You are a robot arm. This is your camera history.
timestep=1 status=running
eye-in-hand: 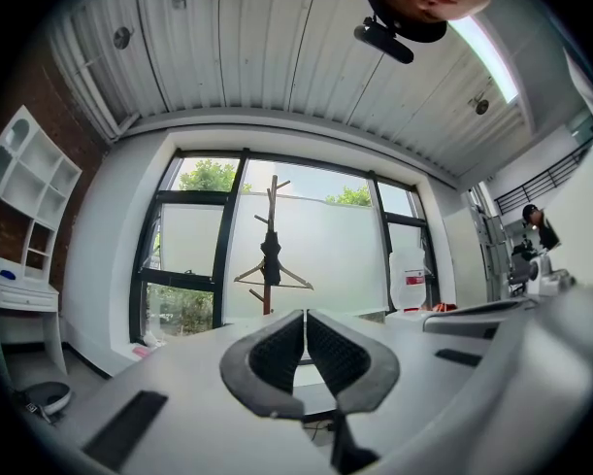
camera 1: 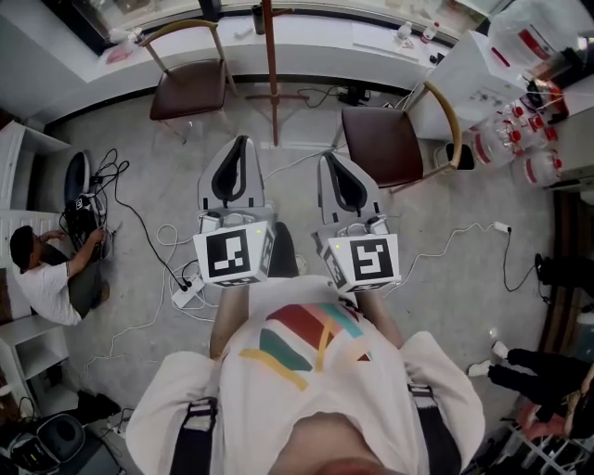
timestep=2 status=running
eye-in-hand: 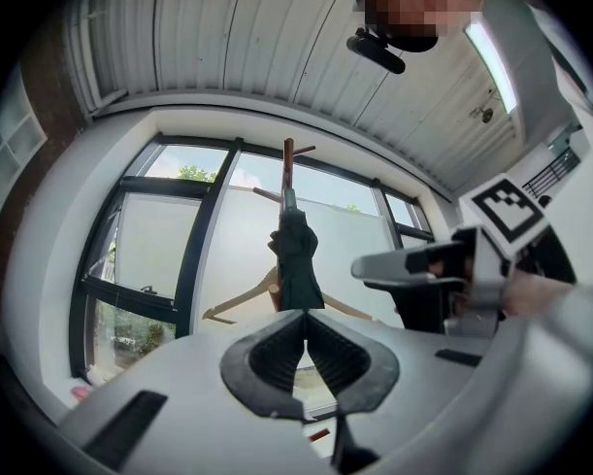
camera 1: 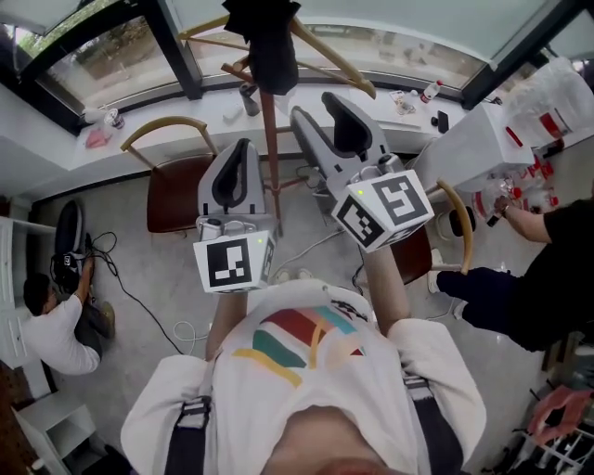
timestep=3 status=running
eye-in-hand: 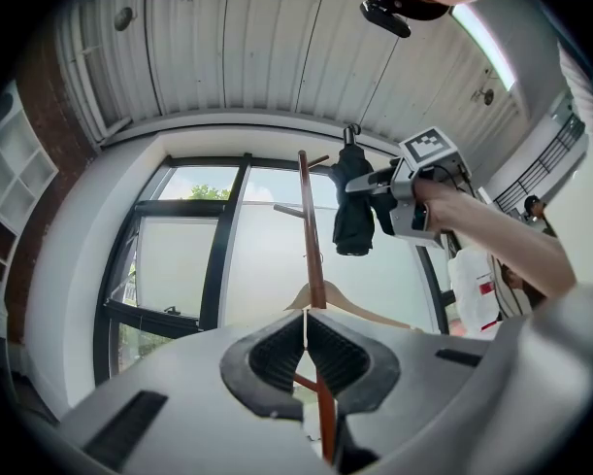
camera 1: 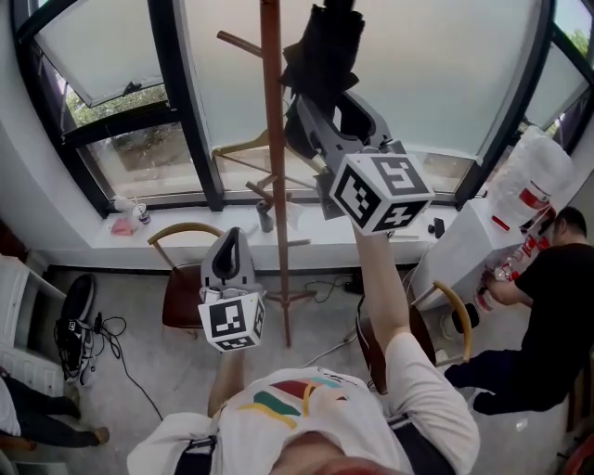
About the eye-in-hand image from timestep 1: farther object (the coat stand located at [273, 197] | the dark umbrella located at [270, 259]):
The coat stand.
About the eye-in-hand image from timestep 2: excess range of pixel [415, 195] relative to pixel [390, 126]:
0.6 meters.
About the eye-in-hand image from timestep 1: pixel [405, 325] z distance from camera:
0.7 meters.
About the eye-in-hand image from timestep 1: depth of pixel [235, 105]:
1.2 meters.
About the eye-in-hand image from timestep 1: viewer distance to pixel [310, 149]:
1.5 meters.
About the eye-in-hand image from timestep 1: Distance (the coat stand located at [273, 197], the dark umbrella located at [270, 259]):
0.4 meters.
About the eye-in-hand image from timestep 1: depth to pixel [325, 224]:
1.5 meters.
